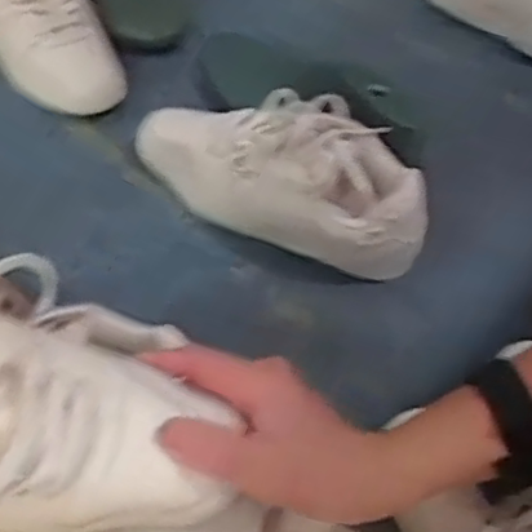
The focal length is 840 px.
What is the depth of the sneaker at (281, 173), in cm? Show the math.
Edges: (142, 120), (428, 226)
Physical size across the line of sight ≈ 25.3 cm
Size in pixels = sqrt((428 - 142)^2 + (226 - 120)^2) = 305 px
Distance from the camera = focal length * physical size / size in pixels = 840 * 25.3 / 305 = 69.7 cm
